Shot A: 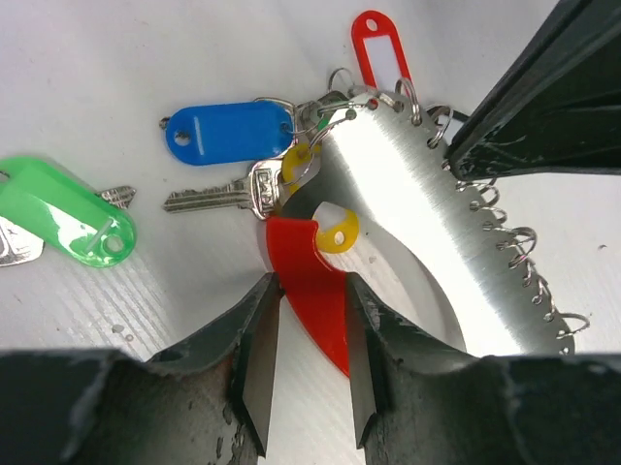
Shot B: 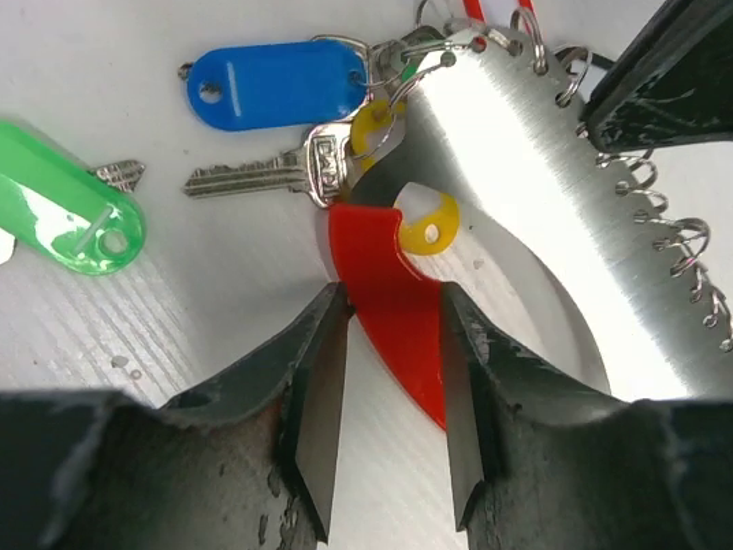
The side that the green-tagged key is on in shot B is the left.
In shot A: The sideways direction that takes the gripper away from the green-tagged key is right.
